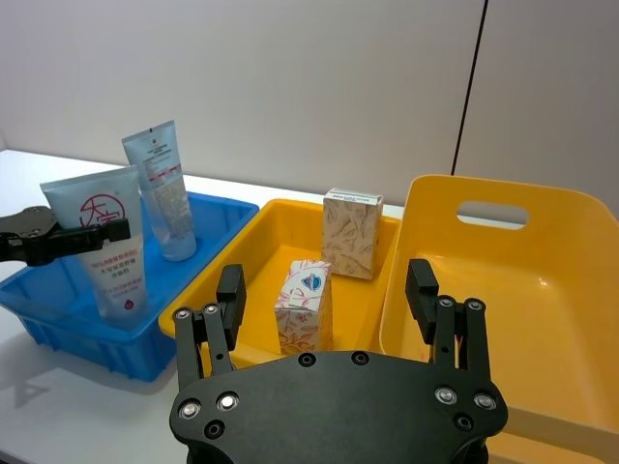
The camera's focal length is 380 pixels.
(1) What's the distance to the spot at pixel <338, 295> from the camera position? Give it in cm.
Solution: The distance from the camera to the spot at pixel <338, 295> is 39.6 centimetres.
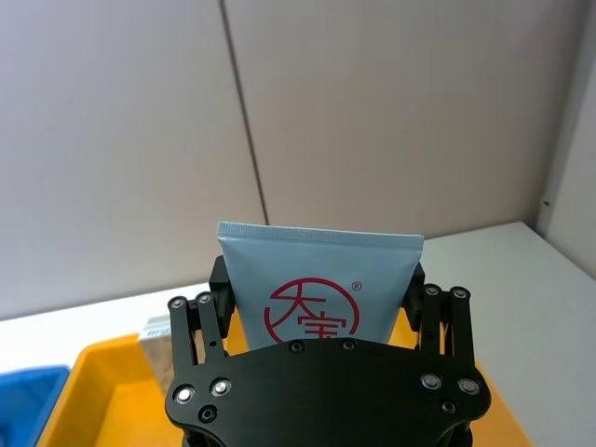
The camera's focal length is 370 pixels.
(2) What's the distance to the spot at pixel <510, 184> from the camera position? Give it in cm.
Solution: The distance from the camera to the spot at pixel <510, 184> is 55.4 centimetres.
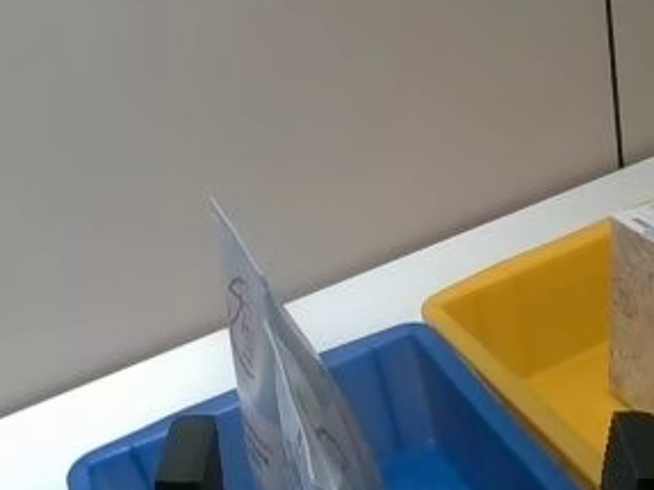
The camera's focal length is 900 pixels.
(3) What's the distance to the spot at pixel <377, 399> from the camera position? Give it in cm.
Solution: The distance from the camera to the spot at pixel <377, 399> is 38.2 centimetres.
